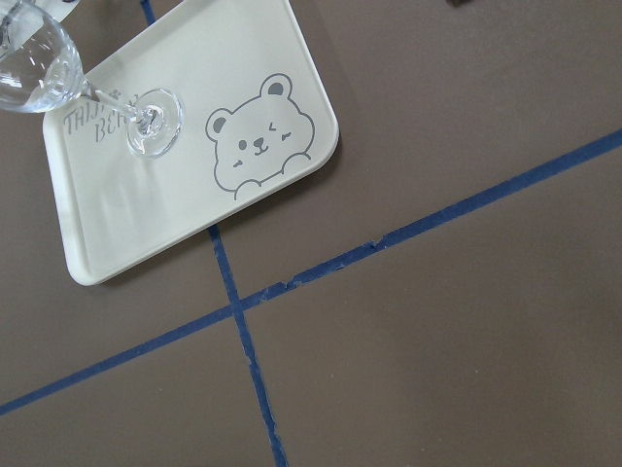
Q1. If I drew a straight line from the spot at pixel column 50, row 112 to the spot at pixel column 291, row 175, how long would it be? Give it in cm.
A1. 32.0 cm

Q2. how far away is the spot at pixel column 304, row 286 from the camera in this shot
Give it in cm.
A2. 35.8 cm

Q3. The spot at pixel column 291, row 175 — depth? Give it in cm.
A3. 36.5 cm

Q4. Please tell me whether the spot at pixel column 328, row 378 or the spot at pixel column 243, row 94 is farther from the camera.
A4. the spot at pixel column 243, row 94

Q5. From this vantage point, how far off is the spot at pixel column 515, row 166? Give it in cm.
A5. 30.7 cm

Q6. Compute the norm of the vector from the spot at pixel column 328, row 27 to the spot at pixel column 243, row 94. Give it in cm.
A6. 9.4 cm

Q7. How far is the spot at pixel column 328, row 27 from me, looking through this camera? Give it in cm.
A7. 38.1 cm

Q8. Estimate the camera's range to the spot at pixel column 50, row 112. Give it in cm.
A8. 50.1 cm

